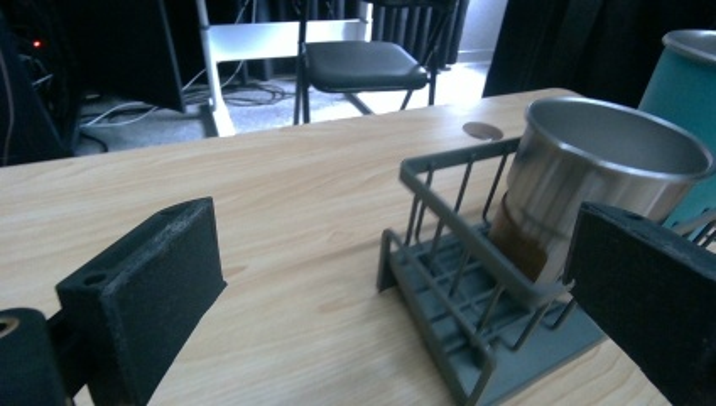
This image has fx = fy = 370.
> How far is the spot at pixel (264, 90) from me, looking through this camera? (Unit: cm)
In this image, the depth of the spot at pixel (264, 90) is roughly 200.4 cm.
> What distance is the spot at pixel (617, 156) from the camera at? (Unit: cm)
Along the camera's viewing axis, the spot at pixel (617, 156) is 19.9 cm out.
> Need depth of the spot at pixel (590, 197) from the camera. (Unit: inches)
The z-distance from the camera to the spot at pixel (590, 197) is 5.9 in.
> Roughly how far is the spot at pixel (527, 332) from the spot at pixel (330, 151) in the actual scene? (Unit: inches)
Straight-line distance, the spot at pixel (527, 332) to the spot at pixel (330, 151): 10.6 in.
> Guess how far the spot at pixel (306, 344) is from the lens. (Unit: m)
The distance from the camera to the spot at pixel (306, 344) is 0.215 m.
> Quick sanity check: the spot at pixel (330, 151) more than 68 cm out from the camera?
no
